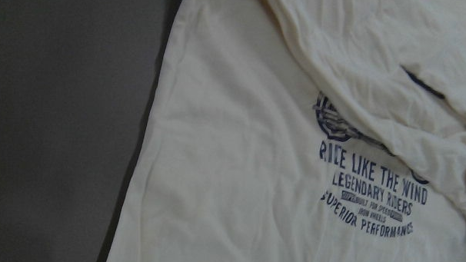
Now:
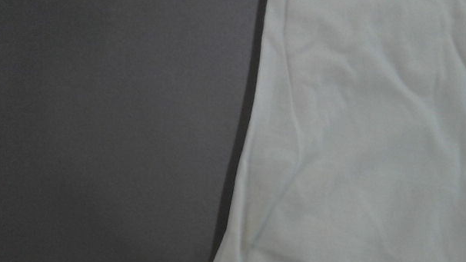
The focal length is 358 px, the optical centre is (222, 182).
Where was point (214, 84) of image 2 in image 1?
[74, 243]
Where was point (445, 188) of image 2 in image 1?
out of view
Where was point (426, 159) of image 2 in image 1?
out of view
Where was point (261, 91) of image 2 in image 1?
[114, 250]
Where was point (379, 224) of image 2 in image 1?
out of view
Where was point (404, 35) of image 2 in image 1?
[237, 204]
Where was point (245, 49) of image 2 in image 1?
[106, 213]
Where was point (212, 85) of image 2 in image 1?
[72, 243]
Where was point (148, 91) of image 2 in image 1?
[12, 250]
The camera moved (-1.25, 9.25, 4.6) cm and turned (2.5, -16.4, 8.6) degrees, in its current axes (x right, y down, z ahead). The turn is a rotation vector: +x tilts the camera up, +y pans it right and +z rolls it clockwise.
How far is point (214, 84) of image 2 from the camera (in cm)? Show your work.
In image 1: (74, 243)
Lens distortion: small
Corrected for the turn = (74, 243) rotated by (-2.5, 16.4, -8.6) degrees = (194, 267)
Shift in y = 267 - 84 = 183 px
Pixels from centre = 267 - 182 = 85 px
Depth = (focal length * move down - pixels from centre * move ahead) / shift = (358 * 9.25 - 85 * 4.6) / 183 = (3311.5 - 391) / 183 = 2920.5 / 183 = 16.0 cm
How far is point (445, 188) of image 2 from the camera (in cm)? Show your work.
In image 1: out of view, so can't triangulate
Depth: about 18.0 cm
